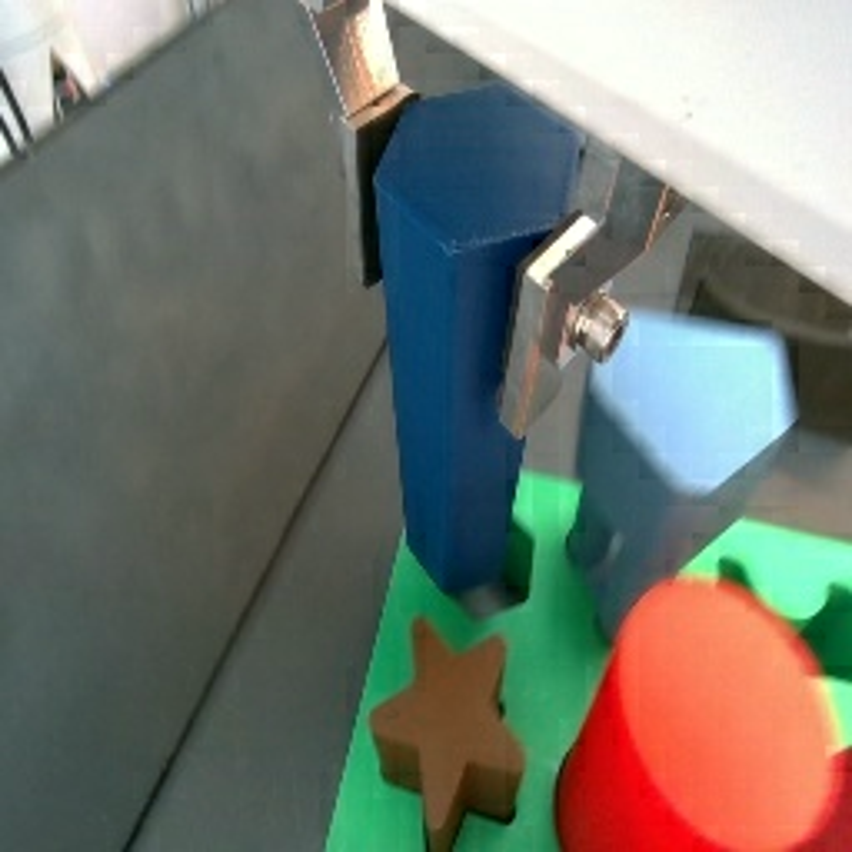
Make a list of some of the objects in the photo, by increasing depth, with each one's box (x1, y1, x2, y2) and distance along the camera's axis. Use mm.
- red cylinder: [556, 579, 835, 852], 124 mm
- light blue pentagonal prism: [569, 310, 795, 639], 171 mm
- brown star block: [369, 619, 526, 852], 174 mm
- green shape sorter board: [326, 473, 852, 852], 237 mm

